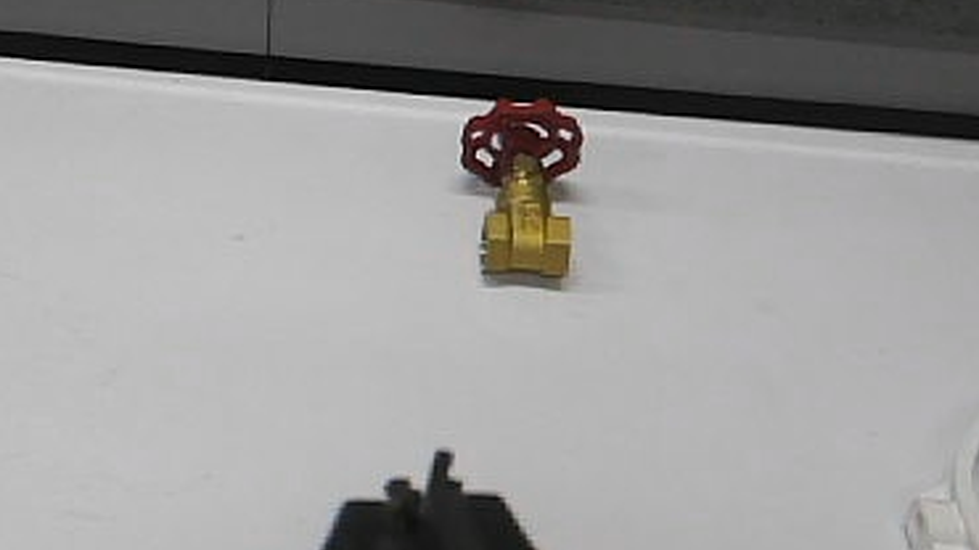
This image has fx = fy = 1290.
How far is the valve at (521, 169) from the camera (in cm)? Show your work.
Physical span ≈ 7.1 cm
Endpoints: (521, 104), (521, 271)
Span in the image = 271 - 104 = 167 px
Distance from the camera = focal length * physical span / span in the image = 1290 * 7.1 / 167 = 54.8 cm
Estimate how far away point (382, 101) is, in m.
0.61
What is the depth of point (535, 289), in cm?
52.0
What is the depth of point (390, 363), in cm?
48.0
